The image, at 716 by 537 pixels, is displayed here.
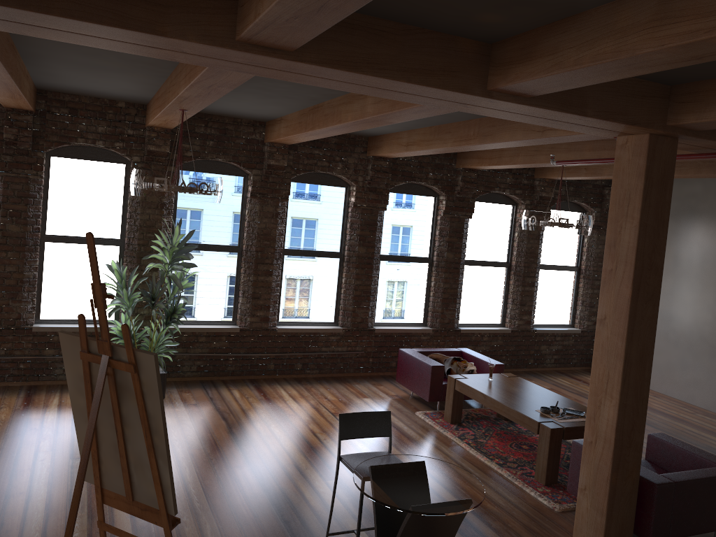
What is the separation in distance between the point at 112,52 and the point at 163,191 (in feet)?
3.84

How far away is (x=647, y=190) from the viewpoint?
4337 millimetres

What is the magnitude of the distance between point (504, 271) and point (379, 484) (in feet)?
23.3

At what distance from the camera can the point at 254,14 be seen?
266 centimetres

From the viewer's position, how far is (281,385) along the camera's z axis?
8072 mm

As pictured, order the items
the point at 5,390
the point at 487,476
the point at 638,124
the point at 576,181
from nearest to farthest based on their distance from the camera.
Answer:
the point at 638,124 → the point at 487,476 → the point at 5,390 → the point at 576,181

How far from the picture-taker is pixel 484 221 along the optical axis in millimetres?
9787

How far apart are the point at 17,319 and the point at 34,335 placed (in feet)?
0.85

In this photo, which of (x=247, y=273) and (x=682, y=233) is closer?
(x=247, y=273)

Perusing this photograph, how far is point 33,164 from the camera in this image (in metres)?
7.00

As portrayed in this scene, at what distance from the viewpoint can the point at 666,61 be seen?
266 cm

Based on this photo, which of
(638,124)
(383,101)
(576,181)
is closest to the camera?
(638,124)

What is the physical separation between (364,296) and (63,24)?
646 cm

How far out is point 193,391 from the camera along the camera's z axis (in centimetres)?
748

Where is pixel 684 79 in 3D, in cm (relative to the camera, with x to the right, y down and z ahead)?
(209, -103, 397)

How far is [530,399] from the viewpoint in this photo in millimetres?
6501

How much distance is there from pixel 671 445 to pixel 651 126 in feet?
9.60

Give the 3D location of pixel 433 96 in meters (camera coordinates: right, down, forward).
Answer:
(0.45, -0.86, 3.71)

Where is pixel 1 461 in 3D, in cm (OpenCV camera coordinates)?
(-299, 186, 519)

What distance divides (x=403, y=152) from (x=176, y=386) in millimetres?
4025

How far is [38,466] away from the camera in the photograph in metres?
5.15

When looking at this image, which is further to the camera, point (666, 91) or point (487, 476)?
point (487, 476)

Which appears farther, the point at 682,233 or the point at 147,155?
the point at 682,233
